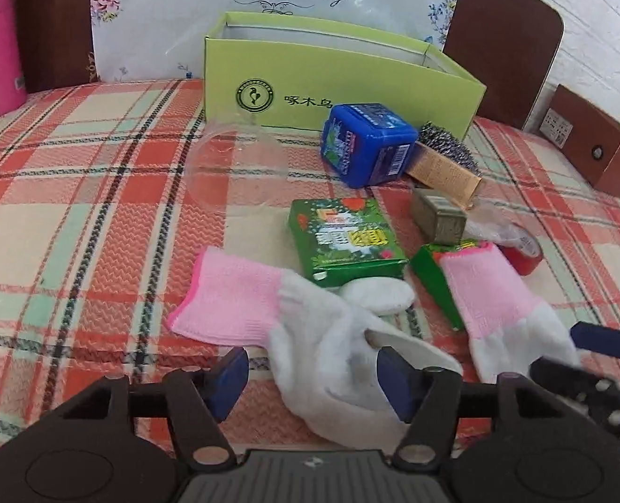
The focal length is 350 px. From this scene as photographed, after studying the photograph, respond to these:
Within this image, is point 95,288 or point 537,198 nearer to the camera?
point 95,288

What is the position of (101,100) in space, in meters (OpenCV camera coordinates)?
(-0.252, -0.187, 0.340)

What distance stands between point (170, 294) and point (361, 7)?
418 mm

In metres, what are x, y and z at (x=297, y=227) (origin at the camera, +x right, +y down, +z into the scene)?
(-0.008, -0.015, 0.218)

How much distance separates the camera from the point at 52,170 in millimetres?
242

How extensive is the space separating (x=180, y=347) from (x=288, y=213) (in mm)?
125

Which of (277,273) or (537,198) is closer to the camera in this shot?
(277,273)

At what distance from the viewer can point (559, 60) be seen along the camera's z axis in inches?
17.30

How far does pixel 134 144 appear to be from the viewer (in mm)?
280

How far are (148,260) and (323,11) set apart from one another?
379 mm

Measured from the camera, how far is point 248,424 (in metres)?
0.146

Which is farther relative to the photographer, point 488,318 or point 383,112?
point 383,112

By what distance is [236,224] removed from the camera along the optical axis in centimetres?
23.6

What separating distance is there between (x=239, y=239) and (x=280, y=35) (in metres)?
0.315

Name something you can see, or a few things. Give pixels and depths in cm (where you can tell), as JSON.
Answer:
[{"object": "open lime-green box", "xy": [341, 74], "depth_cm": 29.2}, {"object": "blue tub", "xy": [364, 144], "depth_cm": 25.3}, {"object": "clear plastic lid", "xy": [233, 162]}, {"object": "steel scourer", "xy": [447, 144], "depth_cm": 30.7}]

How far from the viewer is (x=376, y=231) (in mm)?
222

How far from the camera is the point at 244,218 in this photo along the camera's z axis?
0.790 feet

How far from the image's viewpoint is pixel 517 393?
0.258 ft
